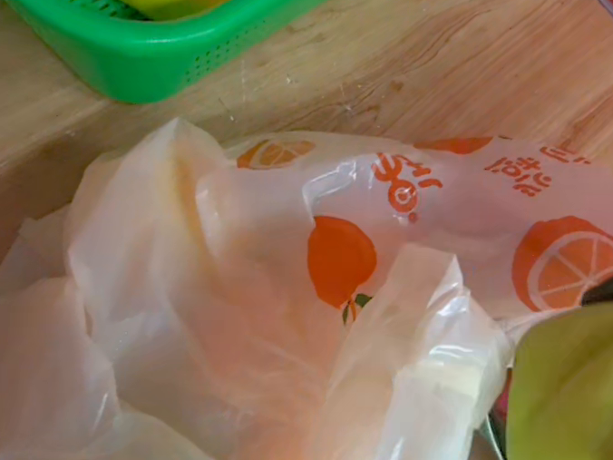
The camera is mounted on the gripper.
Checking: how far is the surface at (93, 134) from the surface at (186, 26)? ~10.8 centimetres
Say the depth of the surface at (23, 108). ~37.6 centimetres
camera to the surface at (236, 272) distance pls ~26.6 centimetres
